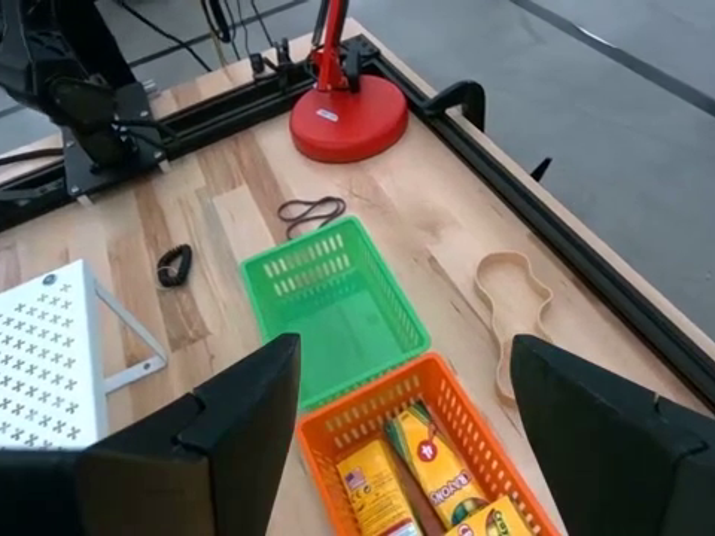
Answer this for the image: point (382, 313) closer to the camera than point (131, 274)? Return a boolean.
True
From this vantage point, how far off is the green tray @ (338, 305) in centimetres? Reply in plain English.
The camera is 45.0 cm from the green tray @ (338, 305).
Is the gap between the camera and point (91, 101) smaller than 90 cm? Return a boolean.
True
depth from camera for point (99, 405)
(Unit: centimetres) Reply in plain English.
Maybe 28.0 cm.
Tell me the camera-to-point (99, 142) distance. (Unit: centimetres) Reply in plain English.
58.3 cm, roughly.
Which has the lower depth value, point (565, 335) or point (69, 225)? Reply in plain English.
point (565, 335)
